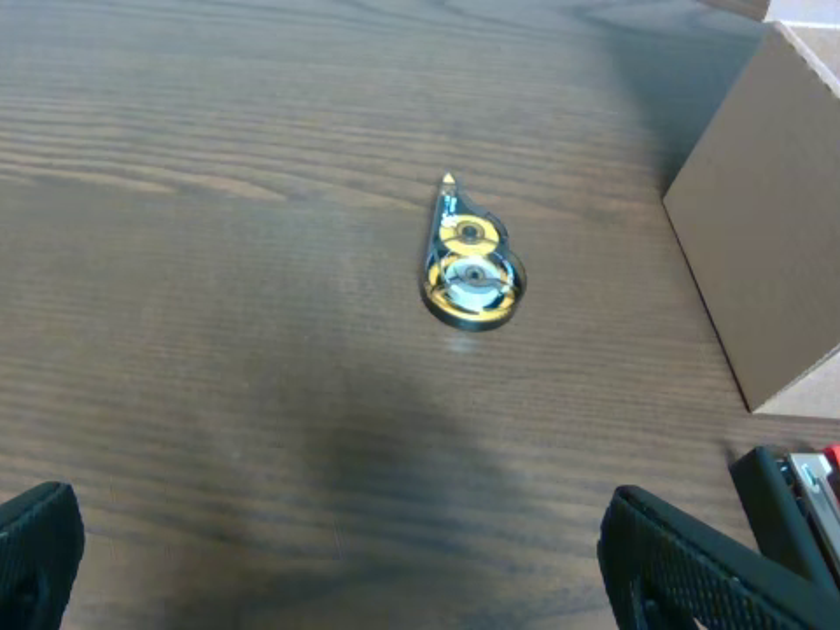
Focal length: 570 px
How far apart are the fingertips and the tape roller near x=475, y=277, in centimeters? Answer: 18.2 centimeters.
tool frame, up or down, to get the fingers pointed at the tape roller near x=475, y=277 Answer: Down.
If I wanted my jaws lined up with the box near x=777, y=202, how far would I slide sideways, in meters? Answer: Right: 0.179 meters.
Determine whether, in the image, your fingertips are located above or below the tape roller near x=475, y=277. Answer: Below.
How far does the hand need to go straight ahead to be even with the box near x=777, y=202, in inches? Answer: 6.1 inches.
